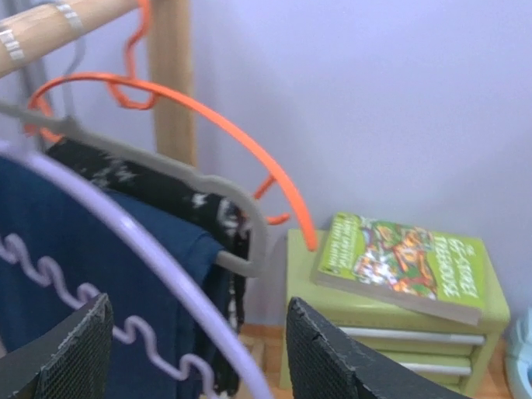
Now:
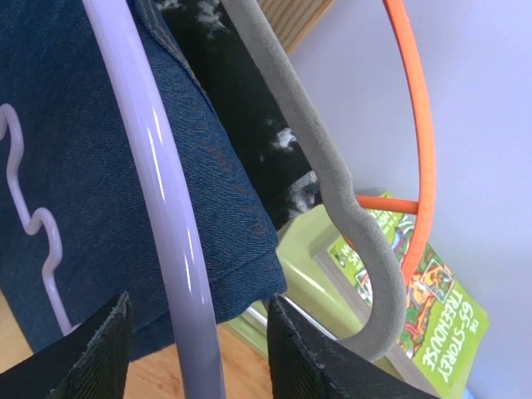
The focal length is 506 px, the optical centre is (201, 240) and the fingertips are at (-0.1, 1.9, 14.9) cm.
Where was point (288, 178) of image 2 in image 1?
[213, 214]
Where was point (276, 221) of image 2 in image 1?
[223, 242]
